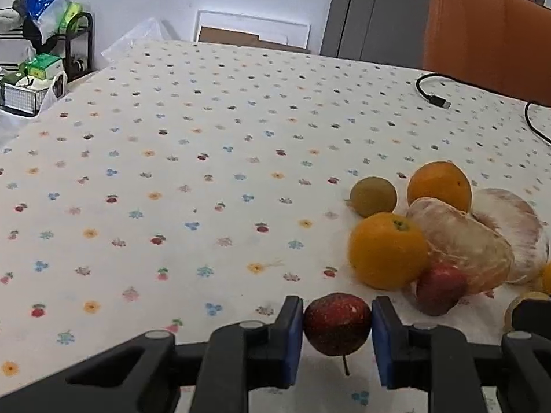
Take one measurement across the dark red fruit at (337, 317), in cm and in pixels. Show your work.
Real size ≈ 2.2 cm
Edges: (337, 292), (337, 356)
Size in the image = 356 - 292 = 64 px
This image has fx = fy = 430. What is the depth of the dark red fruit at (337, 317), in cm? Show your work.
Distance = focal length * real size / size in the image = 430 * 2.2 / 64 = 14.8 cm
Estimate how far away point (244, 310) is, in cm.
18.2
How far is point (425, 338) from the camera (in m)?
0.10
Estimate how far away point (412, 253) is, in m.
0.20
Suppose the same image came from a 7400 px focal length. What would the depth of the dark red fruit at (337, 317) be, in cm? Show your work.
Distance = focal length * real size / size in the image = 7400 * 2.2 / 64 = 254.4 cm
